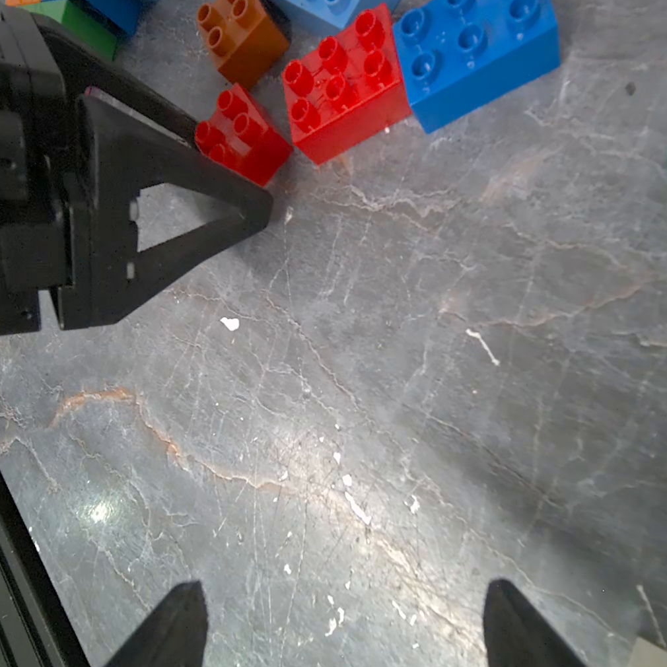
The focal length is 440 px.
**State the gripper-frame displacement from the fingertips to the blue brick near x=479, y=42. Reply in plain English.**
Roughly 4.2 cm right, 10.7 cm up and 10.3 cm forward.

